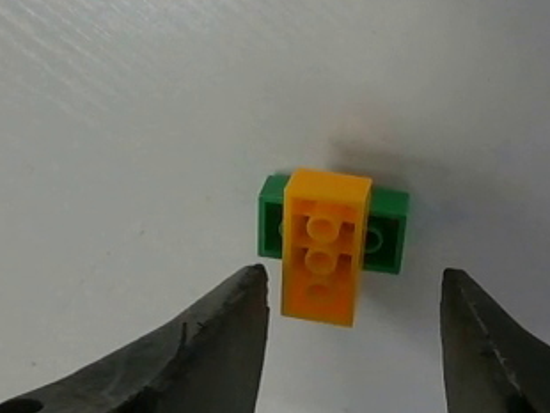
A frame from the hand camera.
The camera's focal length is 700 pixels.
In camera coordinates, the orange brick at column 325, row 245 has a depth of 140 mm.
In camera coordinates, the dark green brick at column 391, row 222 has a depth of 150 mm.
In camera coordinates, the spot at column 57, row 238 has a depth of 181 mm.
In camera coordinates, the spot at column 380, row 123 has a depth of 146 mm.
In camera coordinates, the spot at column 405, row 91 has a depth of 141 mm.
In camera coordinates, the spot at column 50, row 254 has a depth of 184 mm.
